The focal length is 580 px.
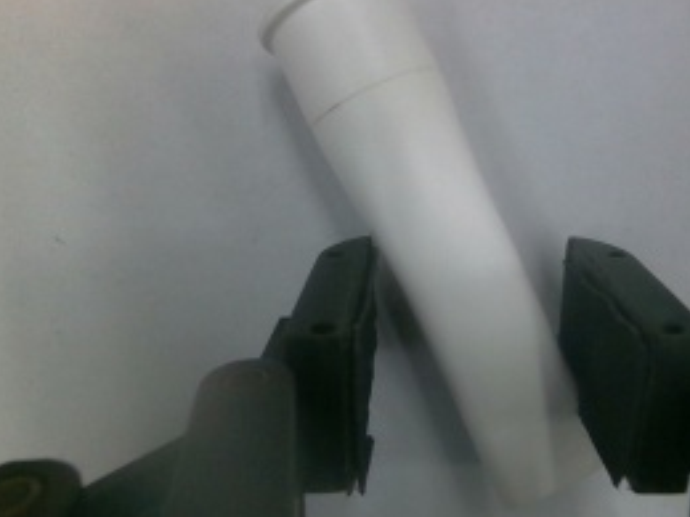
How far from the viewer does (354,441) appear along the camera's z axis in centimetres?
7.0

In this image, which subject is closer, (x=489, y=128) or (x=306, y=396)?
(x=306, y=396)

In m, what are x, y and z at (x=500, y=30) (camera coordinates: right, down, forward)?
(0.031, -0.045, 0.110)

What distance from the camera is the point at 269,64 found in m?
0.113

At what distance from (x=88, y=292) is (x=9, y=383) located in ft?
0.072

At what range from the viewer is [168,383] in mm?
114

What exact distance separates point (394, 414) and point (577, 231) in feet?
0.166

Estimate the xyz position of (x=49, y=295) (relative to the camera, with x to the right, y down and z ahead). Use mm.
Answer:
(-54, 7, 115)

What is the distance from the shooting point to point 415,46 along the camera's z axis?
8.9 centimetres

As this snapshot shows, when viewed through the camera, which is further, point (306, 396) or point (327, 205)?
point (327, 205)

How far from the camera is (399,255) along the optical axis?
0.093m

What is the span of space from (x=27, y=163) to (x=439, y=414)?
91 millimetres

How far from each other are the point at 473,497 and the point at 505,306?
4.4cm

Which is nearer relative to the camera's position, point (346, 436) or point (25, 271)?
point (346, 436)

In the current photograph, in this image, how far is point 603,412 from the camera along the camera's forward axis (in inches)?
2.91

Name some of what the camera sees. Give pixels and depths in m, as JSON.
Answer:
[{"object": "white tapered tube", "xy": [428, 210], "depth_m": 0.089}]

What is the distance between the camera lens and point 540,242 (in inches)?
4.32

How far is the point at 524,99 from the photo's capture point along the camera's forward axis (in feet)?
0.361
